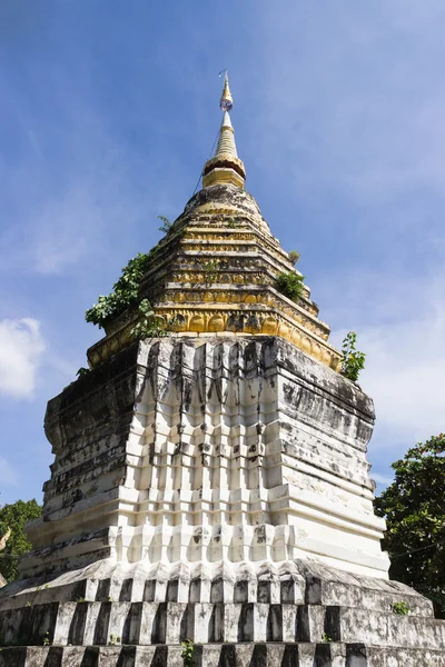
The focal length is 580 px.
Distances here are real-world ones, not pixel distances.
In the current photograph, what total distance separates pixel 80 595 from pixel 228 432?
9.98 feet

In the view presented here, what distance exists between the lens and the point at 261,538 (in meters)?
7.79

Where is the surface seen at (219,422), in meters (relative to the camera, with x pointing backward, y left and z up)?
(-8.98, 0.04, -1.38)

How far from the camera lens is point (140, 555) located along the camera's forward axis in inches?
311

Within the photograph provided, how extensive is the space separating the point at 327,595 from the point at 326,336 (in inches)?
250

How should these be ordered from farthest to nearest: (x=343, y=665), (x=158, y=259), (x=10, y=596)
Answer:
1. (x=158, y=259)
2. (x=10, y=596)
3. (x=343, y=665)

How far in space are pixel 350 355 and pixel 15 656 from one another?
819 centimetres

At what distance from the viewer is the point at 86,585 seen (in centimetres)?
720

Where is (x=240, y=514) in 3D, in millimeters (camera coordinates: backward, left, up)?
(-8086, -255, -2509)

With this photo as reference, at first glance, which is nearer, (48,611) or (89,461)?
(48,611)

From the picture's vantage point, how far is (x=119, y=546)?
7977mm

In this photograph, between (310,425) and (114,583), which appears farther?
(310,425)

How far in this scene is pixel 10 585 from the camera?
9594 mm

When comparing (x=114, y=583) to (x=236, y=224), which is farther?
(x=236, y=224)

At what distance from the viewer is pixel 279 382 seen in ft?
29.6

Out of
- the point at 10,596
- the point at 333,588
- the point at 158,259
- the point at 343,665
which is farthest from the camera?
the point at 158,259

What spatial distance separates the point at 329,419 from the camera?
9.81m

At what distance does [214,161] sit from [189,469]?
11.2 metres

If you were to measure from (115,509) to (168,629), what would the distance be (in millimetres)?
2036

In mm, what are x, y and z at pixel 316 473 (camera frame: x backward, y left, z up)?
(-8891, -1434, -2131)

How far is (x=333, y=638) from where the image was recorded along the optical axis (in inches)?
253

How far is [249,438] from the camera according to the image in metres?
8.82

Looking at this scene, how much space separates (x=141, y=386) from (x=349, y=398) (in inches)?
146
